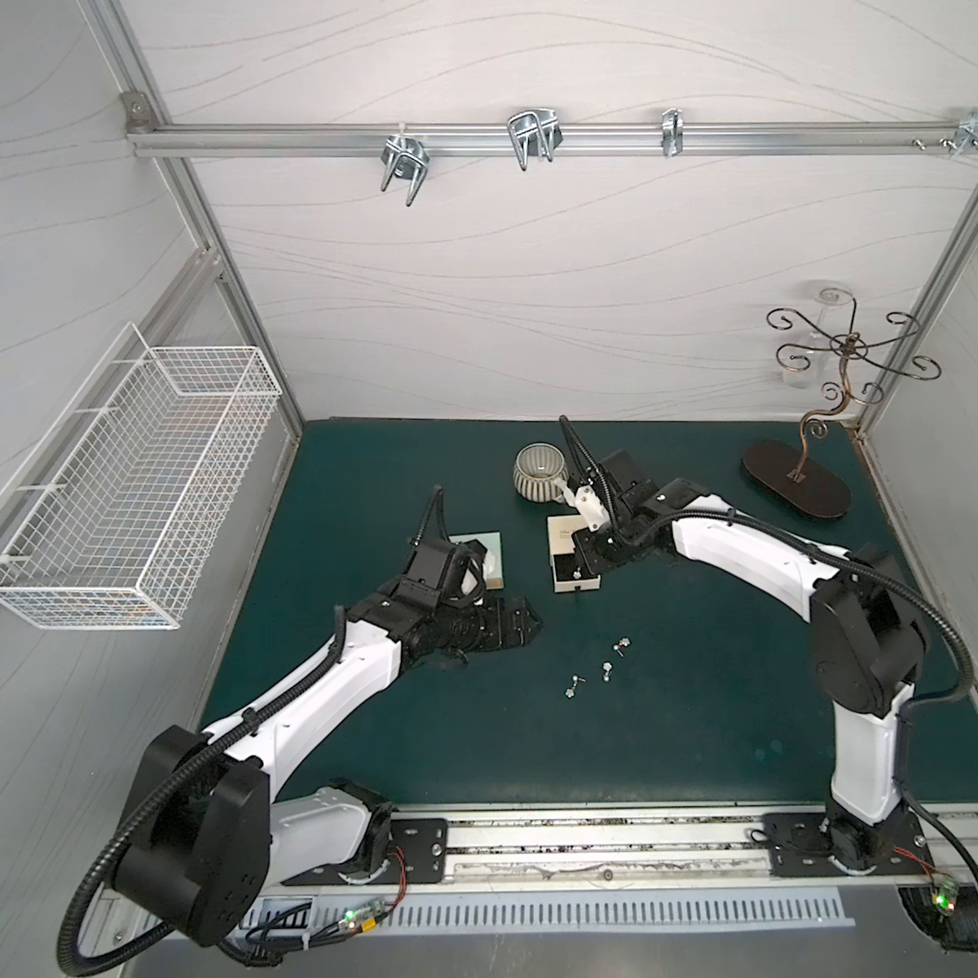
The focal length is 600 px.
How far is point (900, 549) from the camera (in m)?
1.07
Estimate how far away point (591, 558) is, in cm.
81.6
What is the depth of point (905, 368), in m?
1.14
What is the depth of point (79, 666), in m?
0.69
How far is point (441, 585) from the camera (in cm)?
67.7
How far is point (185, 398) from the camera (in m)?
0.82
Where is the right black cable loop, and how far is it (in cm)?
(921, 808), 67.3 cm
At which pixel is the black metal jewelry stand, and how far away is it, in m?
(816, 491), 1.126 m
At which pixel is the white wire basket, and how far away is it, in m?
(121, 512), 0.698 m
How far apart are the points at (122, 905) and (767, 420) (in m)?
1.31
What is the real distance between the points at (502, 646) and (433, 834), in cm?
26.0
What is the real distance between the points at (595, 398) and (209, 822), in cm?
94.8
